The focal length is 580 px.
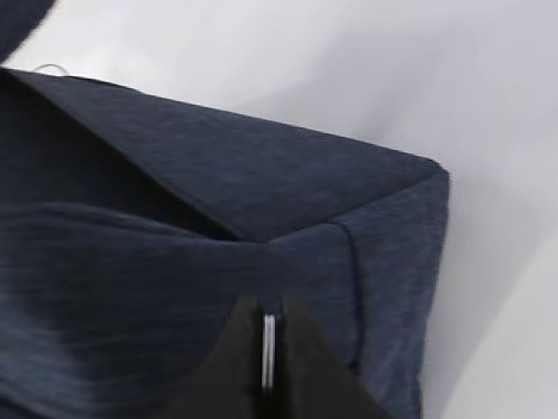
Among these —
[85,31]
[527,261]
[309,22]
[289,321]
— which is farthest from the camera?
[85,31]

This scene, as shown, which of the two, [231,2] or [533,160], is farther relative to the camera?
[231,2]

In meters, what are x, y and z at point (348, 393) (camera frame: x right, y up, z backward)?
(0.010, -0.026, -0.083)

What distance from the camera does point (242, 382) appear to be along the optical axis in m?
0.086

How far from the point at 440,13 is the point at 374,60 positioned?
0.126 ft

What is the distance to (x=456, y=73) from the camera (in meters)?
0.274

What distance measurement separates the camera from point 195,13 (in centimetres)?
40.8

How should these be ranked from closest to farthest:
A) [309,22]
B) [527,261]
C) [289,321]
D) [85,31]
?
[289,321]
[527,261]
[309,22]
[85,31]

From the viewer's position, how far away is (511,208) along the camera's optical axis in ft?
0.790

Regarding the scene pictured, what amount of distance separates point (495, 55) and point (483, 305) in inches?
4.40

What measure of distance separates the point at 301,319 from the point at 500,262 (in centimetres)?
15.5

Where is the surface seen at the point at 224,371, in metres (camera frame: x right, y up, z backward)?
(-0.008, -0.025, -0.088)

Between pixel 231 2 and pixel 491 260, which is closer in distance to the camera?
pixel 491 260

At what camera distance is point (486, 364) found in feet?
0.755

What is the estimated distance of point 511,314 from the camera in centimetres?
23.0

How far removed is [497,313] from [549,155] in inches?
2.64

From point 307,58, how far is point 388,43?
5.2 cm

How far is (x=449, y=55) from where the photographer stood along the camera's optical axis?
0.278 meters

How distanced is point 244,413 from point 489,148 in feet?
0.677

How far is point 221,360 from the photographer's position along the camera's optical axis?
92 mm

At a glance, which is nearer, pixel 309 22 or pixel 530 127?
pixel 530 127

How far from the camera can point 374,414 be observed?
0.254 feet

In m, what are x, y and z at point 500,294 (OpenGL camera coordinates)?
(0.088, -0.034, -0.234)
